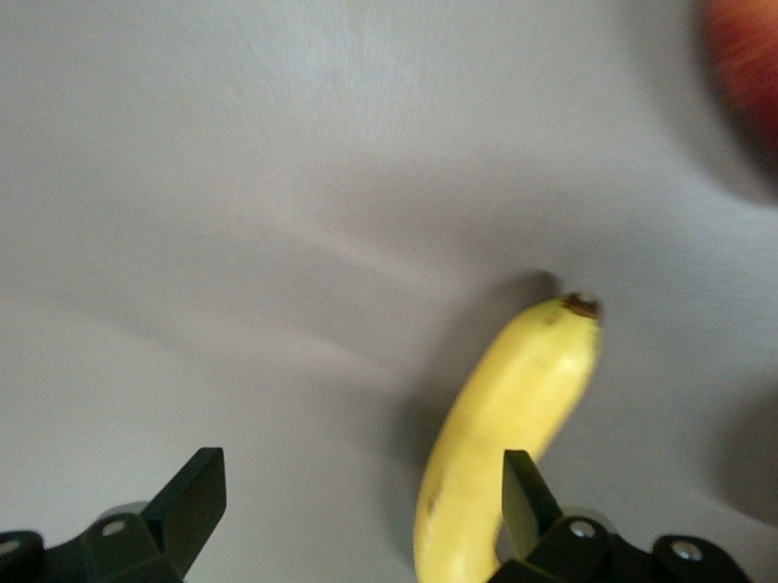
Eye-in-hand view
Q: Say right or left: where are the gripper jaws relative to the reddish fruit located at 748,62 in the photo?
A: left
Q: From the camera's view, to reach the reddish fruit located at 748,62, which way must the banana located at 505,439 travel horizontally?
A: right
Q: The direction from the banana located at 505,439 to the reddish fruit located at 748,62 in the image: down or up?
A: up
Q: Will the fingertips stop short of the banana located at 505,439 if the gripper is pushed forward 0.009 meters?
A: Yes.
